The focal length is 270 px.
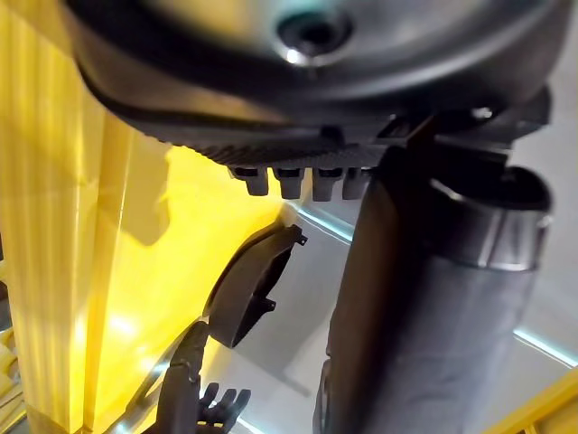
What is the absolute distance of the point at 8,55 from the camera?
0.258ft

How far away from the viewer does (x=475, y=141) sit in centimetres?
4.9

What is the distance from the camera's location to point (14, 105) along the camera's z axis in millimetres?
86

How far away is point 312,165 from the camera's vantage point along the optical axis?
7.9 cm

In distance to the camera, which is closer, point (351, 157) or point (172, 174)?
point (351, 157)

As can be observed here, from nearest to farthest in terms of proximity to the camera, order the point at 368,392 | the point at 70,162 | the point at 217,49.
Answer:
the point at 217,49
the point at 368,392
the point at 70,162

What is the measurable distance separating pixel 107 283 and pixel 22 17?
0.345 ft

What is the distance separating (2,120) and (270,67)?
0.11m

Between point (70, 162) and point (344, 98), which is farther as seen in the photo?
point (70, 162)

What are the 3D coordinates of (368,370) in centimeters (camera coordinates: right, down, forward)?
(1.5, 3.1, 6.2)

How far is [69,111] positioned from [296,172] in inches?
3.13

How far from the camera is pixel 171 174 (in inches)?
5.14

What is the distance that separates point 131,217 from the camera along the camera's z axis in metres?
0.12

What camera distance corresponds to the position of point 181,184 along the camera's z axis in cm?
14.0

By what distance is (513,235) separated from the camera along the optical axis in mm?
43

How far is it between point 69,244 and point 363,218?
0.395 ft

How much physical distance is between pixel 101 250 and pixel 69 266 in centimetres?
1.4

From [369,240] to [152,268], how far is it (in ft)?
0.45

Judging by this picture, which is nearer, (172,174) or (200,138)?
(200,138)

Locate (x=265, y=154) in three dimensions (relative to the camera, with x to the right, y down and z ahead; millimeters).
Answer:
(-9, -19, 66)

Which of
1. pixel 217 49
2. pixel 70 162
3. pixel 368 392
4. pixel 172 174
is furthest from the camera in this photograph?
pixel 172 174

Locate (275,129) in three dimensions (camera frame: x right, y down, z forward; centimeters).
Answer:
(-0.5, -2.0, 5.1)

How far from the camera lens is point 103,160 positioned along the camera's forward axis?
0.10 meters
